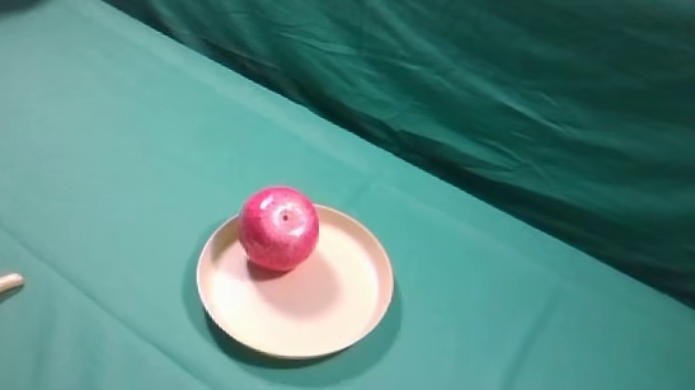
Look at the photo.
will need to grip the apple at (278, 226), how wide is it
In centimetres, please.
7.0cm.
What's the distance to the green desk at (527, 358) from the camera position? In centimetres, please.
56.2cm.
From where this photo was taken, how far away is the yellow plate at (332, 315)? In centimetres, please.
57.6cm.
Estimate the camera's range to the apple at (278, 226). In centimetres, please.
54.3cm.
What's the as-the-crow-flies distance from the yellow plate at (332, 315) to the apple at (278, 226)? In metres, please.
0.099m.
